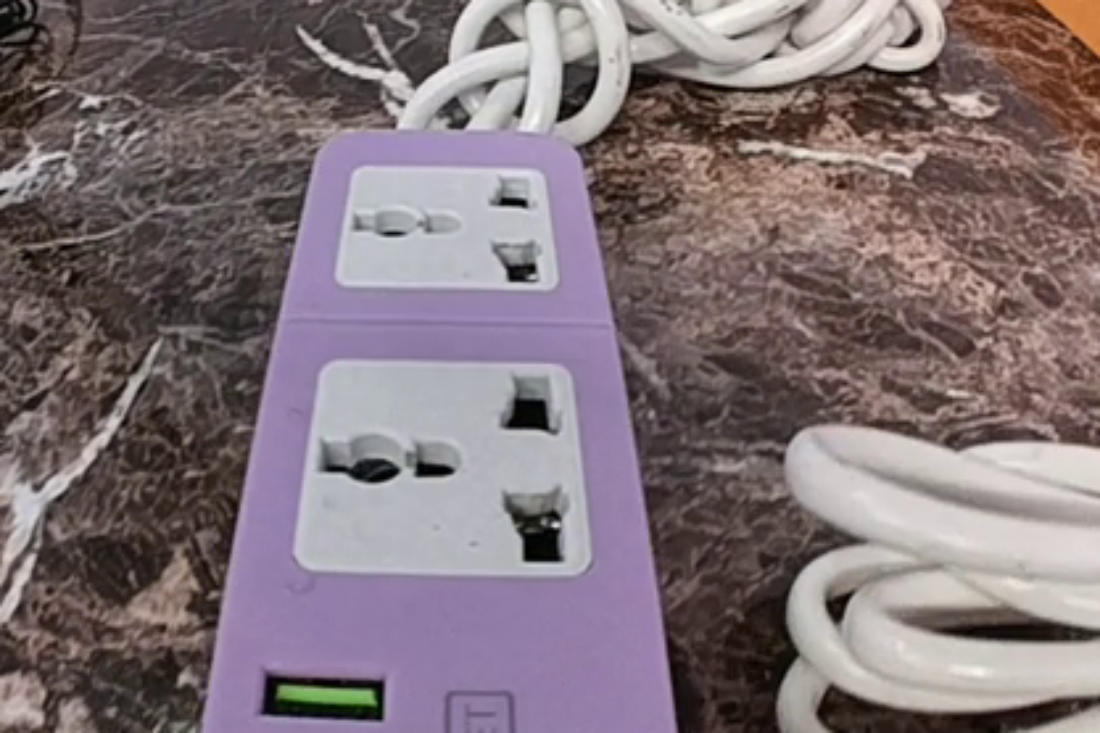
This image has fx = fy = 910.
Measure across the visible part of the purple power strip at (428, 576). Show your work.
Real span ~ 4.4 cm
Edge pixels: (230, 576), (652, 576)
Span in the image = 652 - 230 = 422 px
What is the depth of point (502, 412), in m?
0.107
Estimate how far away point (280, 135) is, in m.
0.228
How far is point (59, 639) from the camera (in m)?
0.152
